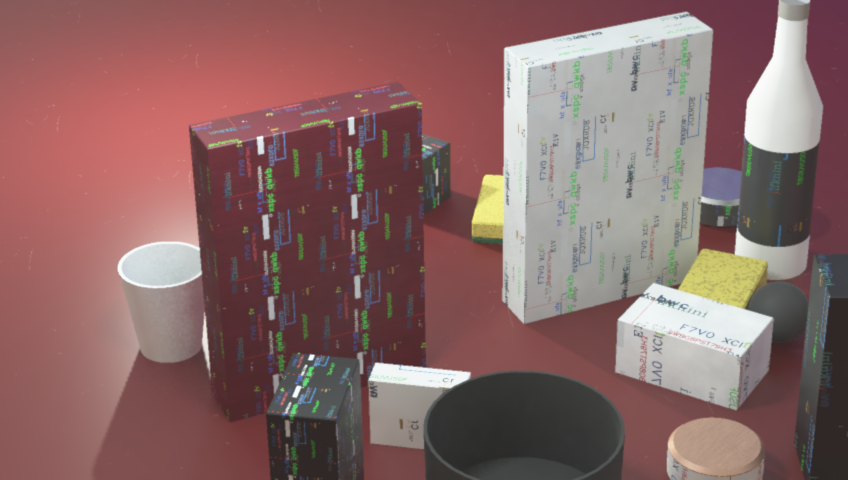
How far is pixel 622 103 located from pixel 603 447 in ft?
1.20

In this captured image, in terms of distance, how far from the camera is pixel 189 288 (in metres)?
1.78

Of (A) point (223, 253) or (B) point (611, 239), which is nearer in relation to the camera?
(A) point (223, 253)

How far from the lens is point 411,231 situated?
5.638 ft

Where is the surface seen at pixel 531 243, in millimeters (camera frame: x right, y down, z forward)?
(106, 3, 1827)

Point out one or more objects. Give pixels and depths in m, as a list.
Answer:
- box (694,345): 1.728 m

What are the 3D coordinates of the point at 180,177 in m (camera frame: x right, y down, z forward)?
(-0.285, -0.073, 2.157)

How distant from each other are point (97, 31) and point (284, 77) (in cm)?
31.0

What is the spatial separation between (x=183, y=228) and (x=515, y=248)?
41.3 cm

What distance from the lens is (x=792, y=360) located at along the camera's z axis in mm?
1808

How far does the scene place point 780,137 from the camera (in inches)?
73.11

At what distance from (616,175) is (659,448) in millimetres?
294

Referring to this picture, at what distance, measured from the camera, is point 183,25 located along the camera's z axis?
2.54 meters

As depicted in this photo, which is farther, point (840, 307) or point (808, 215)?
point (808, 215)

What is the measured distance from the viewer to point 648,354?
1762mm

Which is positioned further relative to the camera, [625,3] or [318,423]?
[625,3]

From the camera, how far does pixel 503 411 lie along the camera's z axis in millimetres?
1646

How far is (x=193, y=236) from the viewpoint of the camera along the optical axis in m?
2.04
